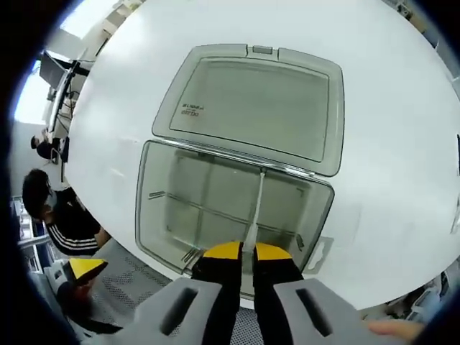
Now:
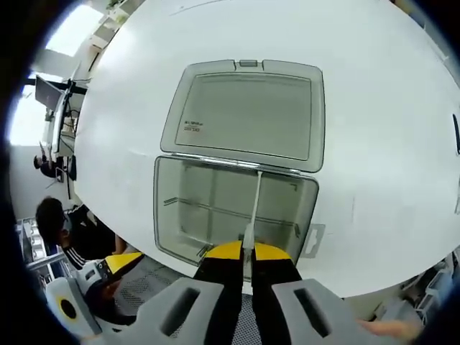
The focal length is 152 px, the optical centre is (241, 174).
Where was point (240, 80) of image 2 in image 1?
[251, 67]
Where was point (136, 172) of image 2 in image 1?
[125, 159]
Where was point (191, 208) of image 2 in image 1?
[180, 205]
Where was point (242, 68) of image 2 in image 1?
[255, 54]
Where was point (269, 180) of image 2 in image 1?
[272, 182]
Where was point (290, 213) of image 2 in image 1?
[292, 221]
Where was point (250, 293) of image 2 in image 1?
hidden
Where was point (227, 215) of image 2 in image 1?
[220, 218]
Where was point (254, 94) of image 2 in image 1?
[265, 83]
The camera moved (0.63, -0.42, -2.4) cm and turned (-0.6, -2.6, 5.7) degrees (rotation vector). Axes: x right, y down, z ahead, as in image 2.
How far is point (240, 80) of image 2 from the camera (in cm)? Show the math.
Match in image 1: (251, 67)
Lens distortion: too large to triangulate
Estimated depth: about 14.8 cm
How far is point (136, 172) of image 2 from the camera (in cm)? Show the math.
Match in image 1: (125, 159)
Lens distortion: too large to triangulate
Estimated depth: about 21.0 cm
